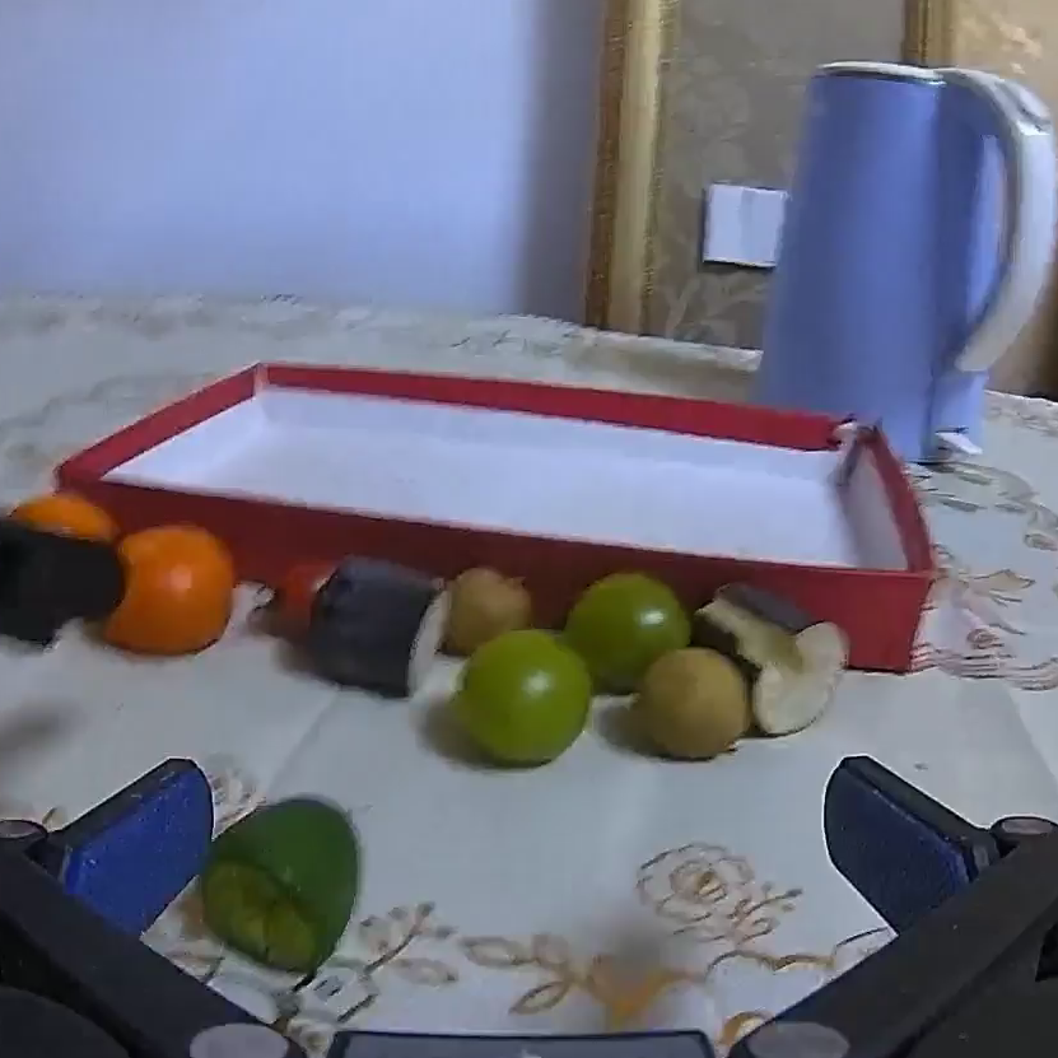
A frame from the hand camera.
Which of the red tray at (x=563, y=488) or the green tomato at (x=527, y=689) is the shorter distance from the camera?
green tomato
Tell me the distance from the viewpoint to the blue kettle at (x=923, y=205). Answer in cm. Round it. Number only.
48
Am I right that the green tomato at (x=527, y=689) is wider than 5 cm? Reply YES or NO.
NO
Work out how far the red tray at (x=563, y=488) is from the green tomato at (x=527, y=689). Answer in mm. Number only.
214
